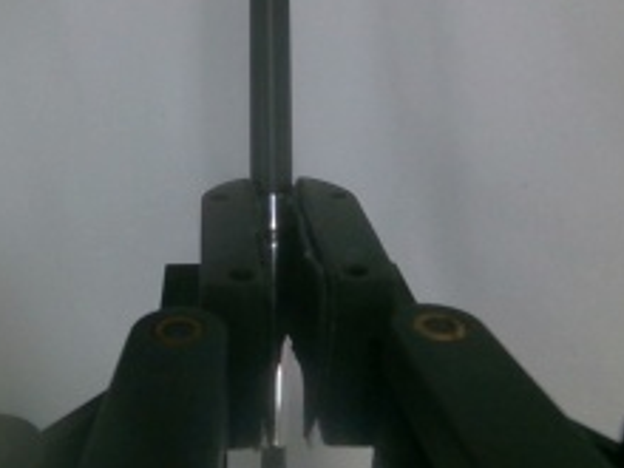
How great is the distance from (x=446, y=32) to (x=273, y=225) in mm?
104

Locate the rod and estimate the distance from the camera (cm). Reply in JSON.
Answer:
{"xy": [270, 26], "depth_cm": 9.0}

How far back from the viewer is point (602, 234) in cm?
16.8

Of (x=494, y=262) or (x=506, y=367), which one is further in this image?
(x=494, y=262)

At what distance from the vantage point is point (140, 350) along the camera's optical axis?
0.064 m

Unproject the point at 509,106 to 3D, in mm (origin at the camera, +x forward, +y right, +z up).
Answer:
(171, 51, 34)

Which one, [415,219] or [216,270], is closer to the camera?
[216,270]

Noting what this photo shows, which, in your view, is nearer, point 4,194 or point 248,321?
point 248,321

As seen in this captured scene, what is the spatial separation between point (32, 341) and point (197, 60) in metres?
0.091

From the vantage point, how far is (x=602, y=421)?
0.163m

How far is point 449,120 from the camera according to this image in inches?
6.72

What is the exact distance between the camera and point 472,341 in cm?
7.1

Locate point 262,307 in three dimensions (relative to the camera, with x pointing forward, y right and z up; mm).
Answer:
(78, -6, -9)

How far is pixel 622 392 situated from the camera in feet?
0.538

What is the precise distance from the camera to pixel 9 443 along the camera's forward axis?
54 mm

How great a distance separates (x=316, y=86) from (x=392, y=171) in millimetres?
31

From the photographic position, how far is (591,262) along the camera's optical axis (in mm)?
167

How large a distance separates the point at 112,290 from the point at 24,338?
0.028 metres
